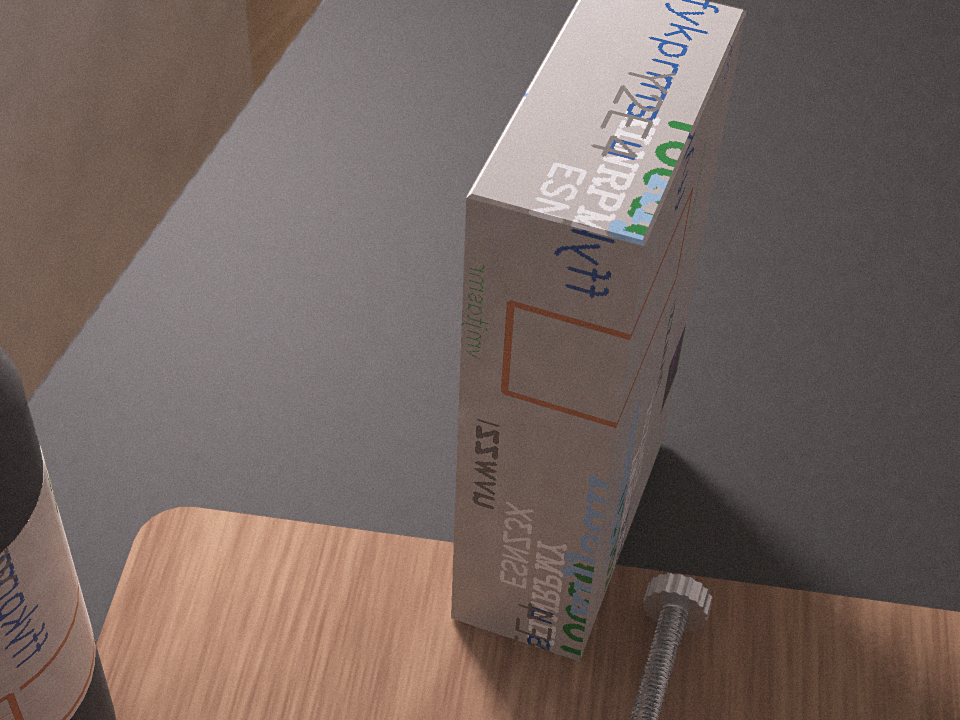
How far back is the bolt at (672, 619) relative to the box at (581, 307), as seen by the camera?
=> roughly 4 inches
what depth is the surface at (66, 630) at
=> roughly 14 inches
is the surface at (475, 589) further away than 41 inches from cam
=> nope
Who is nearer to the camera, the surface at (725, 540) or the surface at (46, 565)?
=> the surface at (46, 565)
